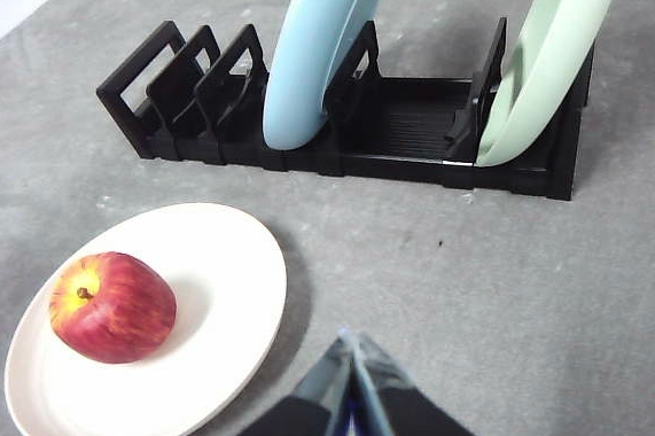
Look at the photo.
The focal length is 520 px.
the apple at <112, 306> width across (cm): 8
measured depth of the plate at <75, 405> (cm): 34
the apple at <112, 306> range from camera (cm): 31
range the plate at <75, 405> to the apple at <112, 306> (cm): 9
